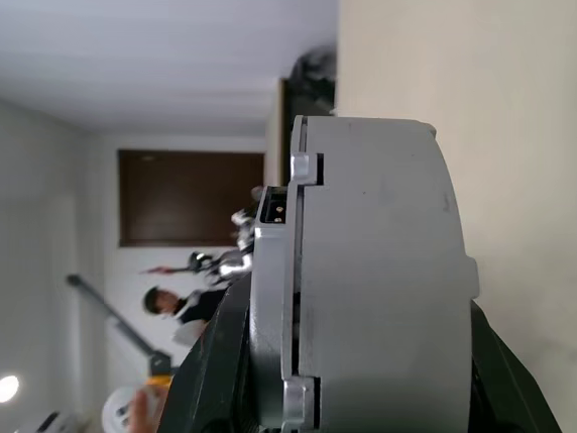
From the viewpoint of this photo, the spot at pixel (299, 140) is 7.7 centimeters away.
The z-distance from the camera to the spot at pixel (443, 206) is 6.7 centimeters.
The camera sees the spot at pixel (339, 288) at a depth of 6.3 centimeters.
